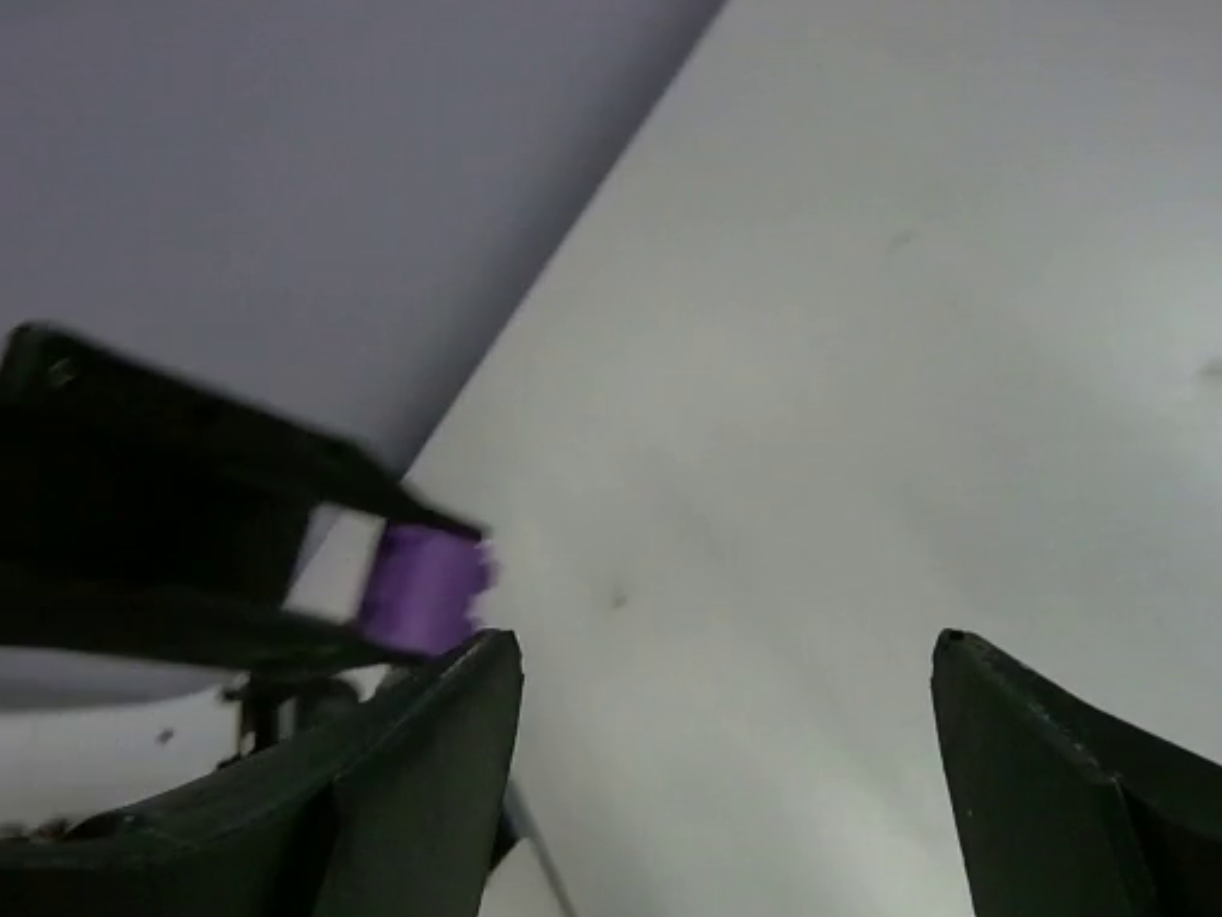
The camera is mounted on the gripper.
Operator: The purple lego — how wide is it in reality (millimeters)? No need to be exact.
Robot: Best guess: 30 mm.
